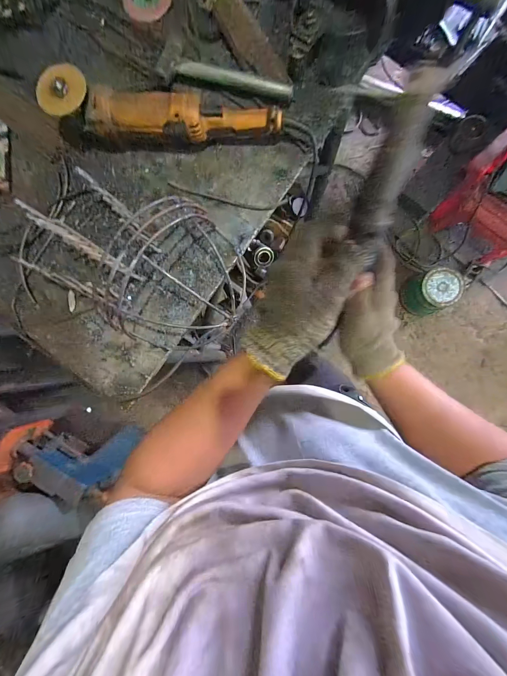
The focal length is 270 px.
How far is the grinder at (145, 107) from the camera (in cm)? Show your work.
Edge pixels: (37, 81), (280, 132)
True size ≈ 41.0 cm
Apparent size = √((280 − 37)² + (132 − 81)²) = 248 px
Distance from the camera = focal length × true size / apparent size = 270 × 41.0 / 248 = 44.6 cm
